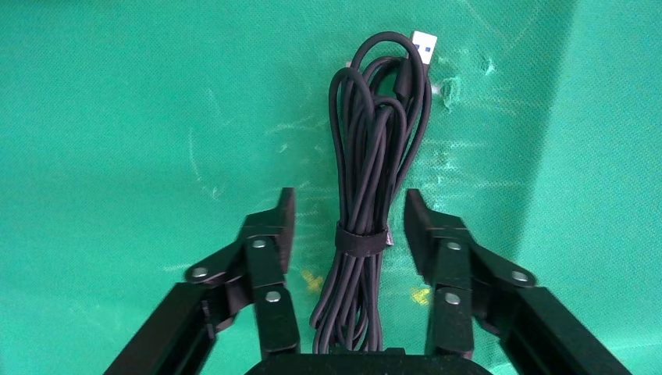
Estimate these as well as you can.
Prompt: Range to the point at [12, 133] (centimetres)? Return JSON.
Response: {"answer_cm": 19.0}

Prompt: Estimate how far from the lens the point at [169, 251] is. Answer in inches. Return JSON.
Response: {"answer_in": 7.9}

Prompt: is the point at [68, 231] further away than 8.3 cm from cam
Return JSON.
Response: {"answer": true}

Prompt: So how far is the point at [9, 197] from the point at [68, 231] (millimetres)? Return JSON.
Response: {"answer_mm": 39}

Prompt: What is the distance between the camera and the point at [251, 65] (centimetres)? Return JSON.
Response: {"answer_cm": 16.9}

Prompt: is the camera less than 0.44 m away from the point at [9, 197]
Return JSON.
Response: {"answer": true}

